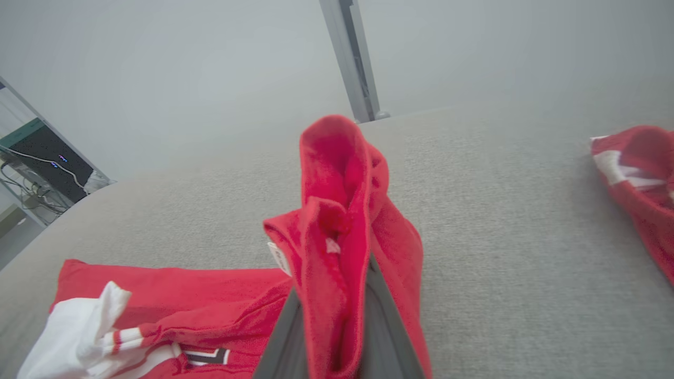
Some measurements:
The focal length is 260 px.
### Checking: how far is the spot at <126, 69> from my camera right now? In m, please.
0.661 m

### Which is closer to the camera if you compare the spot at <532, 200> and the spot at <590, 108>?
the spot at <532, 200>

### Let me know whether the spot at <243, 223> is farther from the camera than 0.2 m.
yes

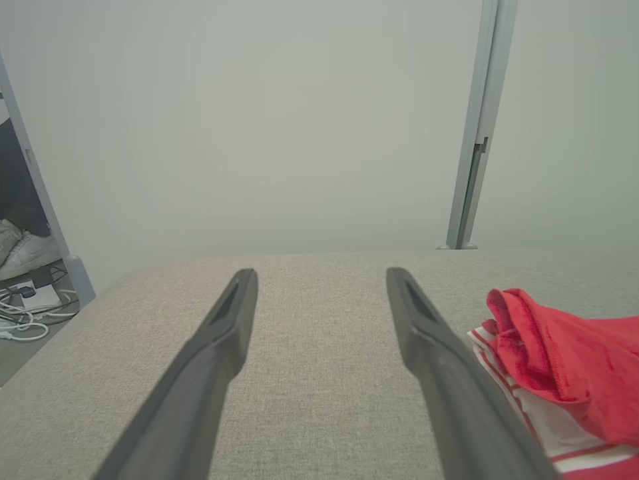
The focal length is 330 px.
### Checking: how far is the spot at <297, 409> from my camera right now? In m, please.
0.256 m

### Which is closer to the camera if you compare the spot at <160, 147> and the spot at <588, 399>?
the spot at <588, 399>

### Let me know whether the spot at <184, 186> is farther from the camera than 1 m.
no

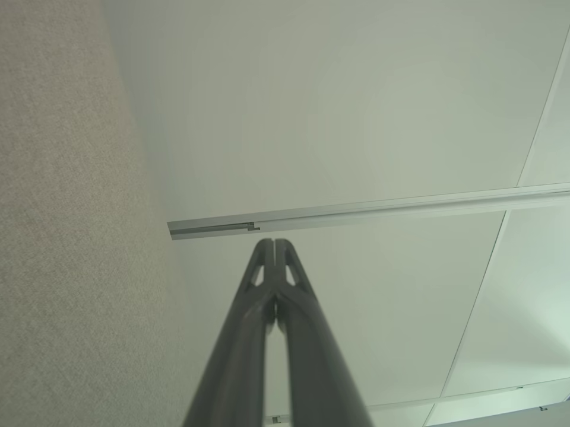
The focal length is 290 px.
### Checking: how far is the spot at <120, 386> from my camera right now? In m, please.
0.253 m

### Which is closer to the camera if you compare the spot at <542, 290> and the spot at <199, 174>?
the spot at <199, 174>

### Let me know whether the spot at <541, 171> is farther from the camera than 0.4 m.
yes

